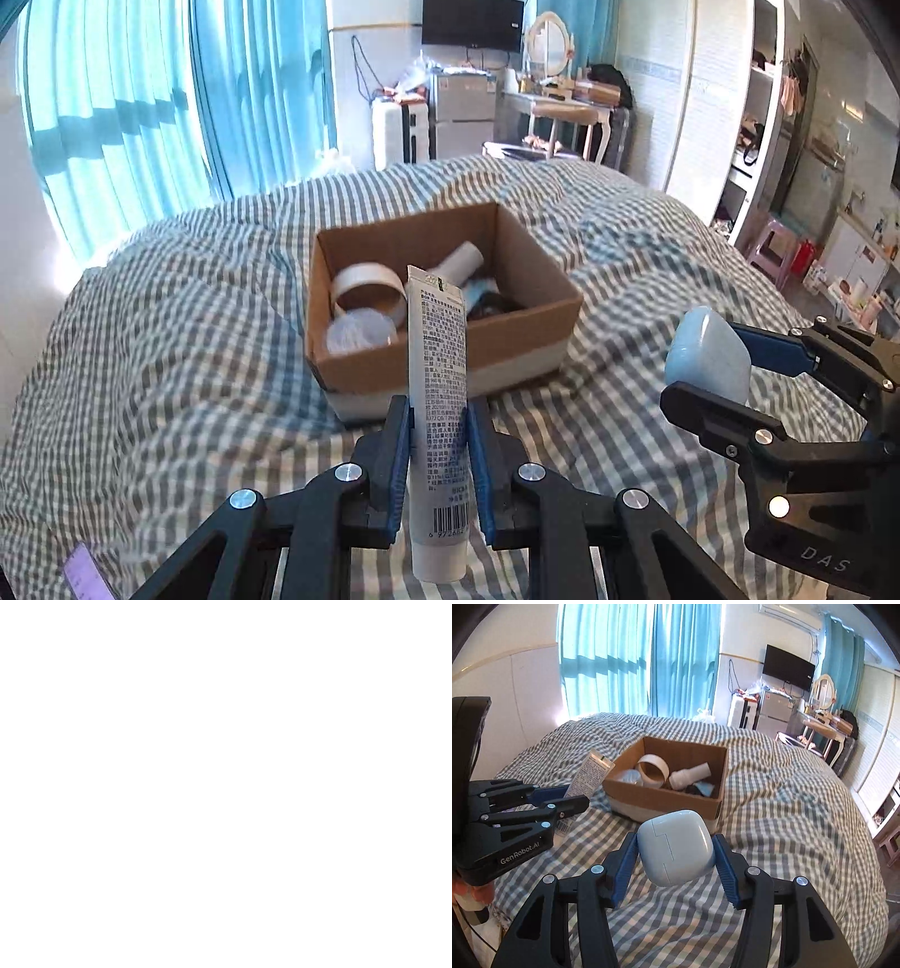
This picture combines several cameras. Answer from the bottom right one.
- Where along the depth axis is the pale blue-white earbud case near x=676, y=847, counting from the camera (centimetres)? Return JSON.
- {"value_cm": 10.6}
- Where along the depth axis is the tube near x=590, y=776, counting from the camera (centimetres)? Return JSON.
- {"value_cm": 16.8}
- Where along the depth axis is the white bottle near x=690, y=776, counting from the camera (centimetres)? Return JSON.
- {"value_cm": 41.0}
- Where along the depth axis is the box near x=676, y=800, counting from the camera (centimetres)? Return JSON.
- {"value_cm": 26.9}
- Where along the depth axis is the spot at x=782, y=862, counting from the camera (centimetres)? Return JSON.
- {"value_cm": 20.3}
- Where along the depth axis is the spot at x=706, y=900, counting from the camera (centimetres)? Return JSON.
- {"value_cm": 18.2}
